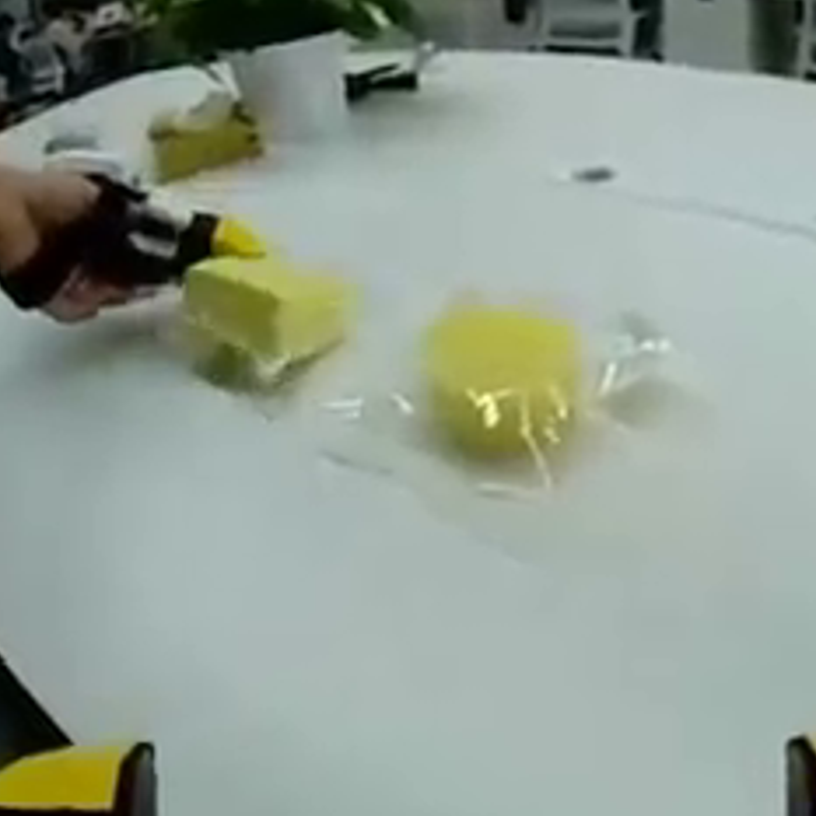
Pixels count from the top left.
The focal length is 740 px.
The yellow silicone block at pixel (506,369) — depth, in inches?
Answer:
13.6 inches
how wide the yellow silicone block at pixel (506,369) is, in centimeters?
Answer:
7.1 centimeters
